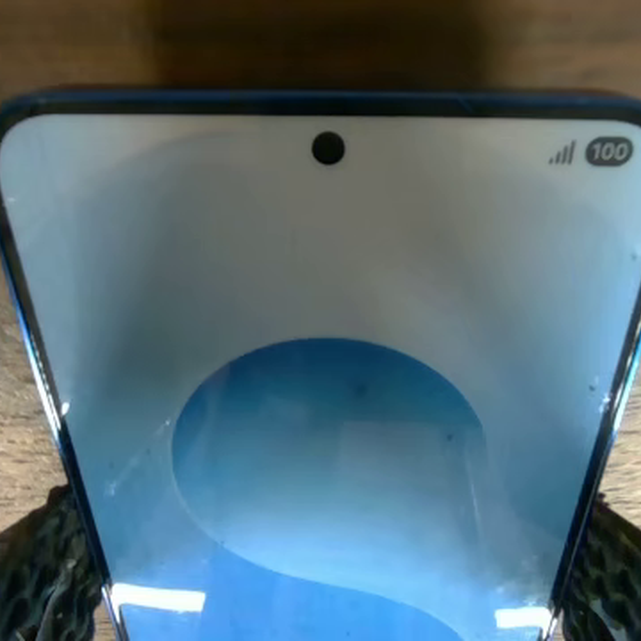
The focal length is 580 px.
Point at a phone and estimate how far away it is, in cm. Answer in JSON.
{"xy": [333, 276], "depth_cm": 6.7}
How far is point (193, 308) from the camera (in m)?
0.07
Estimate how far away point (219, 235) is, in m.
0.07
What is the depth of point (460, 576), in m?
0.09
